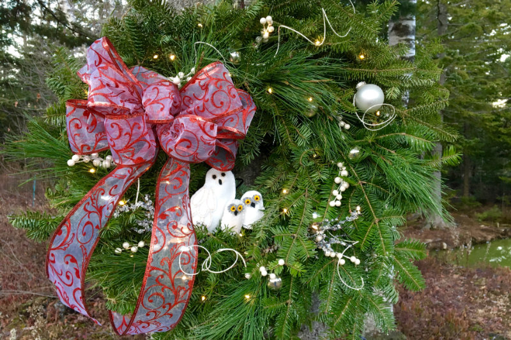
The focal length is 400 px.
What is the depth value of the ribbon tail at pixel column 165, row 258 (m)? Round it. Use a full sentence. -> In camera coordinates, the ribbon tail at pixel column 165, row 258 has a depth of 0.63 metres.
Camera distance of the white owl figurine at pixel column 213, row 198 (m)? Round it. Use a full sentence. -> The white owl figurine at pixel column 213, row 198 has a depth from the camera of 0.70 metres.
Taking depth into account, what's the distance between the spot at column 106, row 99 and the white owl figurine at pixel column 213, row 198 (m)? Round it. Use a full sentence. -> From the spot at column 106, row 99 to the white owl figurine at pixel column 213, row 198 it is 0.24 metres.
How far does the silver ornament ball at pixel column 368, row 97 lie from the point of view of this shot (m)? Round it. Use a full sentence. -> The range from the camera to the silver ornament ball at pixel column 368, row 97 is 0.71 metres.
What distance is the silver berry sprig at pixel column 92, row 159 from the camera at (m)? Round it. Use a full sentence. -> Seen from the camera, the silver berry sprig at pixel column 92, row 159 lies at a depth of 0.69 metres.
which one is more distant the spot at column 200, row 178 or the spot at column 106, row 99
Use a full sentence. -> In this photo, of the spot at column 200, row 178 and the spot at column 106, row 99, the more distant one is the spot at column 200, row 178.
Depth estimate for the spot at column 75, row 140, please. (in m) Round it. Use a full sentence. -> Looking through the camera, the spot at column 75, row 140 is about 0.65 metres away.
